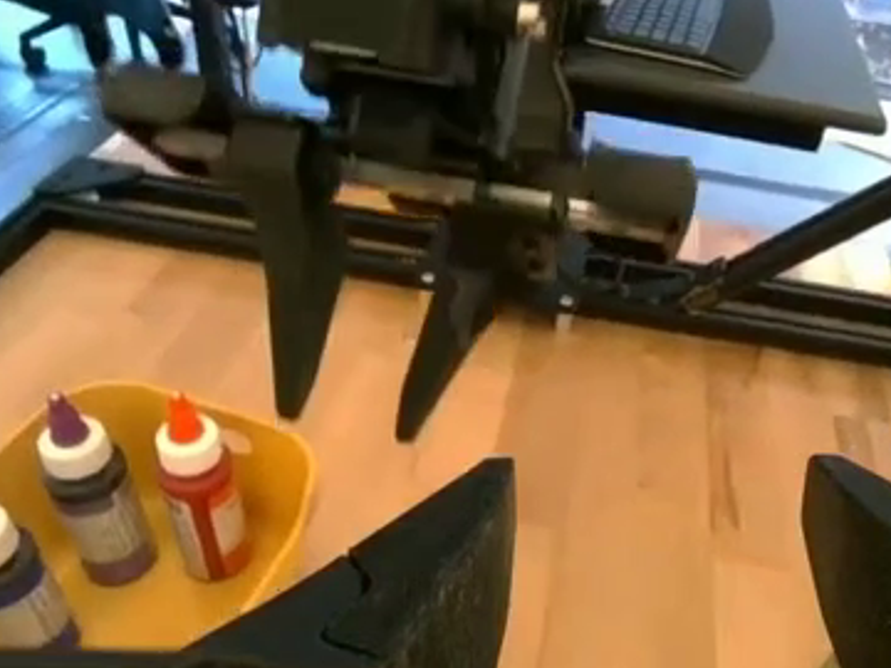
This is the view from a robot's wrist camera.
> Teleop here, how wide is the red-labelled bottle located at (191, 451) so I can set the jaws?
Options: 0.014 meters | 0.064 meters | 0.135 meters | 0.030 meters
0.030 meters
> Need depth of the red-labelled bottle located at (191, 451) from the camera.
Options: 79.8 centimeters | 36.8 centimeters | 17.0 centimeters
36.8 centimeters
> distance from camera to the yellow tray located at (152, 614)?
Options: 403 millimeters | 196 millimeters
403 millimeters
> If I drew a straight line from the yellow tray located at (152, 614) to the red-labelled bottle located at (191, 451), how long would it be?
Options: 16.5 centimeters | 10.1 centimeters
10.1 centimeters
